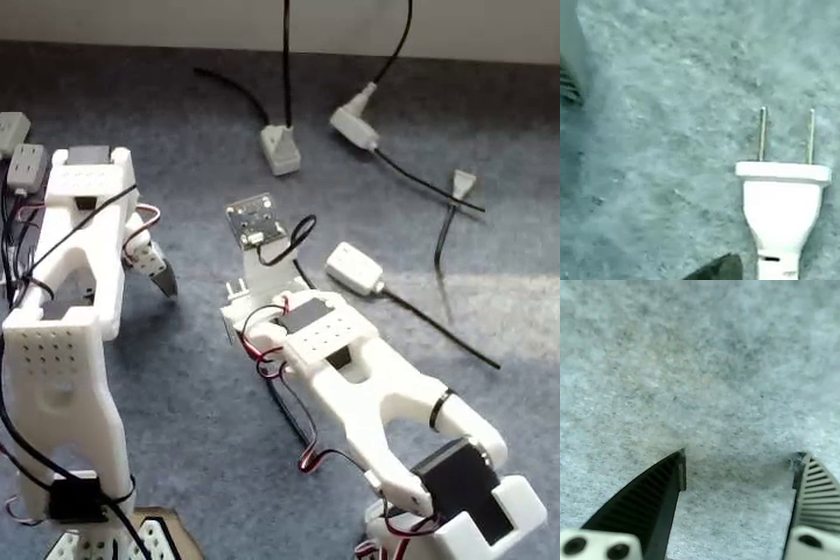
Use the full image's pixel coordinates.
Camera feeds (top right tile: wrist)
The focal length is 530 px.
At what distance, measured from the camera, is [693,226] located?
14.7 cm

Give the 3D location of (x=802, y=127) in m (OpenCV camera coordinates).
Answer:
(0.028, -0.004, 0.144)

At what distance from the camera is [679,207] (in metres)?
0.15

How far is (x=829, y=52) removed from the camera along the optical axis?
0.14 m

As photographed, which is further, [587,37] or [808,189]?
[587,37]

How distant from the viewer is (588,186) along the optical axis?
0.15 metres

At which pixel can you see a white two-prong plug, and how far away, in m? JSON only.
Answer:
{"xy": [781, 206], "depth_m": 0.130}

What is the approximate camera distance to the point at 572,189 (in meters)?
0.16

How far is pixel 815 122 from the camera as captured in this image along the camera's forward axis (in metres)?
0.14

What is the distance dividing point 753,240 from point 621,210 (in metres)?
0.04

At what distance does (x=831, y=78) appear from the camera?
143 mm

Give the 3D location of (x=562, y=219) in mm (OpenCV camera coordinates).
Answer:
(-37, 22, 155)

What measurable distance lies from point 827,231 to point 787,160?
0.02m

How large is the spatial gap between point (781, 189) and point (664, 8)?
63 mm

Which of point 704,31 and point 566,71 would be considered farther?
point 704,31

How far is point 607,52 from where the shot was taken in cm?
15.9

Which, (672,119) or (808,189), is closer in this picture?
(808,189)

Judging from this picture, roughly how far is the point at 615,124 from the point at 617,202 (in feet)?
0.07
